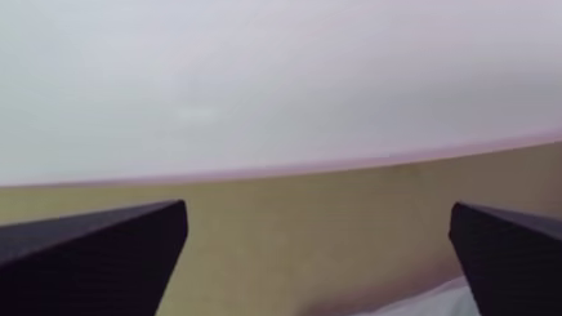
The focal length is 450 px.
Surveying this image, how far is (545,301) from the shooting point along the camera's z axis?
65 millimetres

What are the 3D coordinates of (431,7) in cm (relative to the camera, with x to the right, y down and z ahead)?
(14.4, -14.4, 39.5)

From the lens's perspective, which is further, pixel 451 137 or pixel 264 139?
pixel 451 137

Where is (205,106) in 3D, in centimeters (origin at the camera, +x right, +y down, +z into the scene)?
(-7.6, -5.1, 44.4)

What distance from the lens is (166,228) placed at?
97 mm

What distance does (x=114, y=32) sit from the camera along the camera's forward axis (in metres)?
0.351

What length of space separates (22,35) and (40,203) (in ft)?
0.729

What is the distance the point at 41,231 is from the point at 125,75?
0.352 m

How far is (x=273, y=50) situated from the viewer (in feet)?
1.321

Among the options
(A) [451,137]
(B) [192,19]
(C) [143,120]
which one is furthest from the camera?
(A) [451,137]

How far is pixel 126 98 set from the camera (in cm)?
41.4

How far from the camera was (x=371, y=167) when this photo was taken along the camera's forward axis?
56.5 cm

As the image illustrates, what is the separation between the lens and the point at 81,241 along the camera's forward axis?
0.066 meters

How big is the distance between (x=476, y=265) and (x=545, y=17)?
46.9 centimetres

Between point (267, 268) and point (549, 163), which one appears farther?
point (549, 163)

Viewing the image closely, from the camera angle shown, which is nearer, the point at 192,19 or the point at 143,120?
the point at 192,19

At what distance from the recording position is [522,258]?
72 millimetres

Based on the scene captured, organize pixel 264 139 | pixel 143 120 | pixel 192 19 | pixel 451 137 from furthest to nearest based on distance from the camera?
pixel 451 137
pixel 264 139
pixel 143 120
pixel 192 19

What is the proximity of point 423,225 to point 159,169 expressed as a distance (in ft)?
1.052

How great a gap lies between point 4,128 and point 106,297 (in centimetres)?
42.9

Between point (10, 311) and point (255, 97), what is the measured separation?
40.7 centimetres

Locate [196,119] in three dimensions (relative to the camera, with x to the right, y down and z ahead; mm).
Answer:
(-88, -39, 457)

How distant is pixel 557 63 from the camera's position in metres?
0.508
